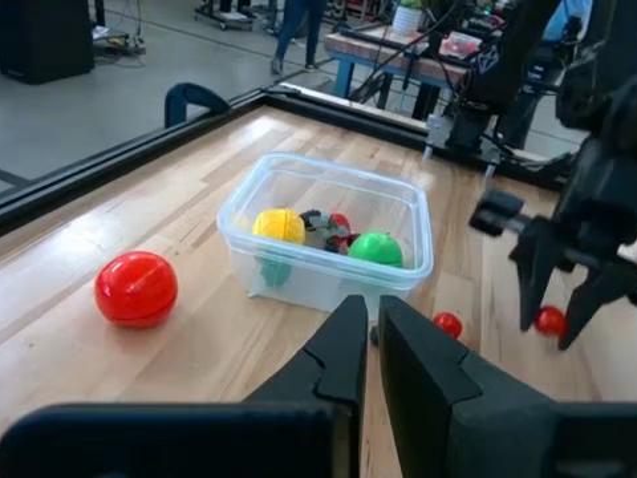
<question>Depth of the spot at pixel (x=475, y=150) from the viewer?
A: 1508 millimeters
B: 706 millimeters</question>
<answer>B</answer>
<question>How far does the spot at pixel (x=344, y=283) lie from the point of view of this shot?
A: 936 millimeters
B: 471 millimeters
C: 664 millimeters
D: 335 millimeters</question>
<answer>D</answer>
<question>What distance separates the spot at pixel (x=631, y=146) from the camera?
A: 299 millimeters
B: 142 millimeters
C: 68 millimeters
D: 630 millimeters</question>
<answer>A</answer>
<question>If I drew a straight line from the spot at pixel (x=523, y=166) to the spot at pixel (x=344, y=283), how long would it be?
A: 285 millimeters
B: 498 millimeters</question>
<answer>B</answer>
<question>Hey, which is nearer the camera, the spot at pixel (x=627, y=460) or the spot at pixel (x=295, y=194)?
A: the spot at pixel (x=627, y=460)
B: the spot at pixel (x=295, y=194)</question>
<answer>A</answer>
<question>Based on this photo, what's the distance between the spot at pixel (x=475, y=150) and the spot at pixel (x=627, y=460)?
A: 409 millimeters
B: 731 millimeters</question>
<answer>B</answer>
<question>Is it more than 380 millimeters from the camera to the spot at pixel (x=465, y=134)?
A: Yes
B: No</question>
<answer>A</answer>
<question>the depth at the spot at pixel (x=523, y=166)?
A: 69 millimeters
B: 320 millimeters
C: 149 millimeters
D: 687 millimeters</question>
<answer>D</answer>
